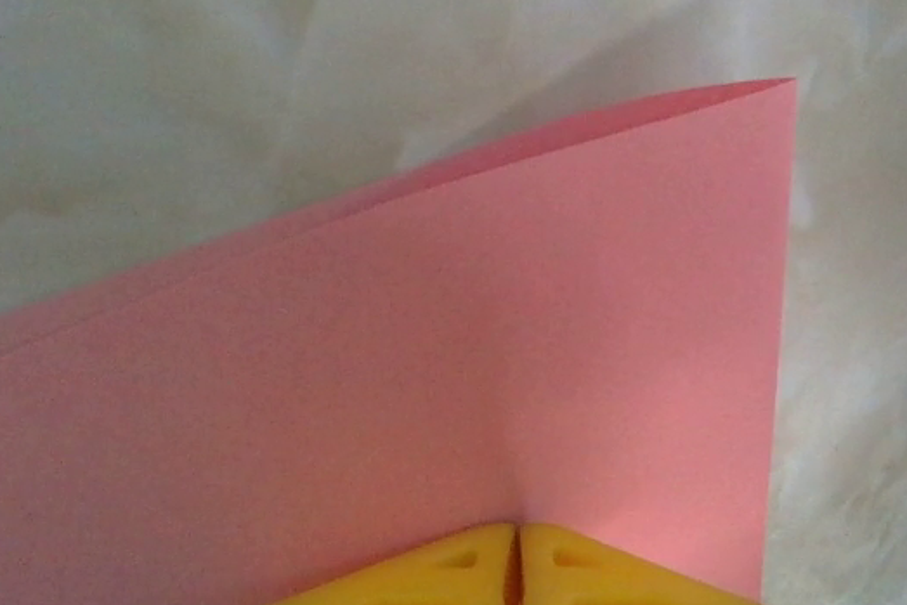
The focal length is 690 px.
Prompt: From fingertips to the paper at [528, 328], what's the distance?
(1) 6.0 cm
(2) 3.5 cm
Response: (2)

